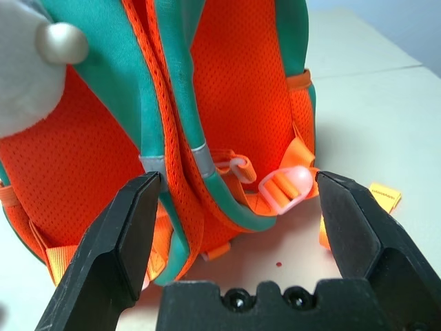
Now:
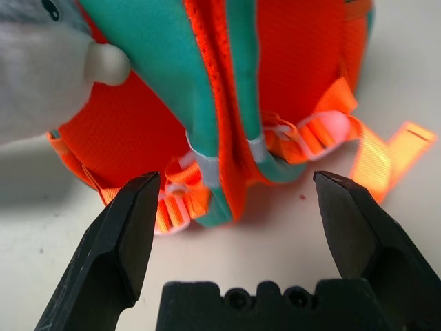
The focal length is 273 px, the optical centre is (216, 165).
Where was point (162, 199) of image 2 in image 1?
hidden
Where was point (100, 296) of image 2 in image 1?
on the gripper
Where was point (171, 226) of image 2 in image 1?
hidden
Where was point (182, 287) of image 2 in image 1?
on the gripper
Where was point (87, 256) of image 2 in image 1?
on the gripper
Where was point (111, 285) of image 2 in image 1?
on the gripper
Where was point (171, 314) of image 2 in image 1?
on the gripper
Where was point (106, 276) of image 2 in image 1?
on the gripper
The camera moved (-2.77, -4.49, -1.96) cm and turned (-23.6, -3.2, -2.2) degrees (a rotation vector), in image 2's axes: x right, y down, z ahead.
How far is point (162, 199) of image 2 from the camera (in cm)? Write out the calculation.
In image 1: hidden, so can't triangulate
Depth by eye ~ 20.8 cm
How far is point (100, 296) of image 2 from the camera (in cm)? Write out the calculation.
In image 1: it moves with the camera, so can't triangulate
Depth by eye ~ 7.5 cm
